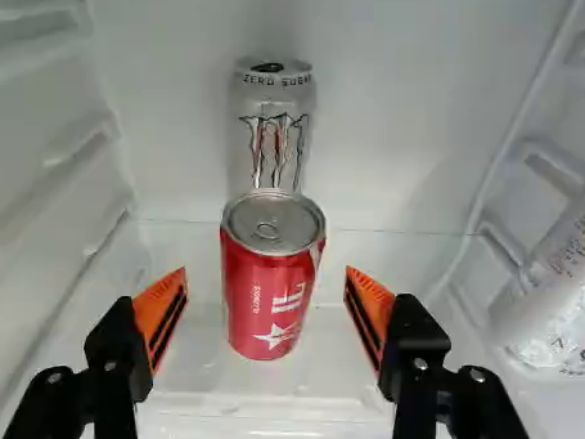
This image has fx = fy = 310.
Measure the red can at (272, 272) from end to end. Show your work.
Actual span: about 10.5 cm
Endpoints: (272, 188), (272, 358)
Span in pixels = 358 - 188 = 170 px
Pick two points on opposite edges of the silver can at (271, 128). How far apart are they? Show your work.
Actual span: about 5.8 cm
Endpoints: (230, 126), (310, 131)
Span in pixels = sqrt((310 - 230)^2 + (131 - 126)^2) = 80 px
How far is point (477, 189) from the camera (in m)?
0.307
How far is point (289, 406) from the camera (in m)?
0.346
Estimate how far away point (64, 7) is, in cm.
20.9
